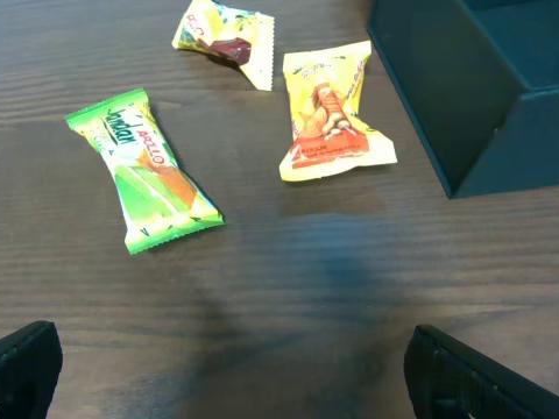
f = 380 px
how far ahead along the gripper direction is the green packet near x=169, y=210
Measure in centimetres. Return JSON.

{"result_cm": 12}

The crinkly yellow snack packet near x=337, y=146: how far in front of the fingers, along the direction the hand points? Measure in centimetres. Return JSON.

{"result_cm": 14}

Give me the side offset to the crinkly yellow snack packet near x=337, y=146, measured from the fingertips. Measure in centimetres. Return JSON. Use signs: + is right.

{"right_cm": 6}

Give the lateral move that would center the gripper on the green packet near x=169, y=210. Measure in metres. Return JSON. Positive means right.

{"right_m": -0.03}

